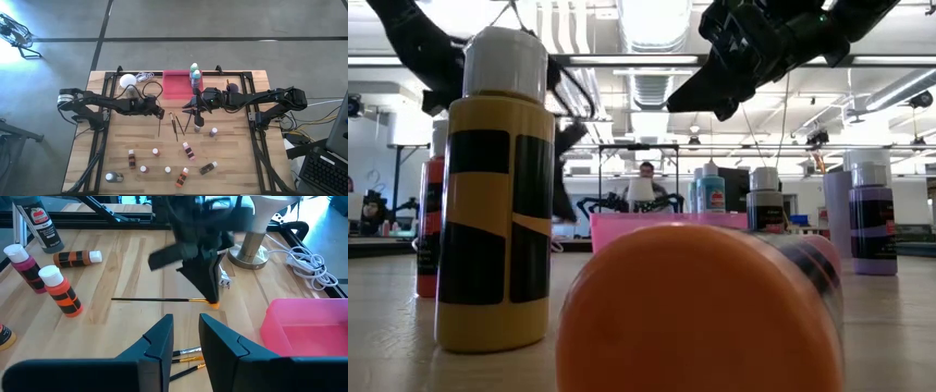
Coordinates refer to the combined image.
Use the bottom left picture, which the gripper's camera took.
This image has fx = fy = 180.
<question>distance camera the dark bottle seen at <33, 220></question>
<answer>~38.5 centimetres</answer>
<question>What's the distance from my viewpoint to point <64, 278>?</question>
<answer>~28.2 centimetres</answer>
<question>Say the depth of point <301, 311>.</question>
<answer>~29.1 centimetres</answer>
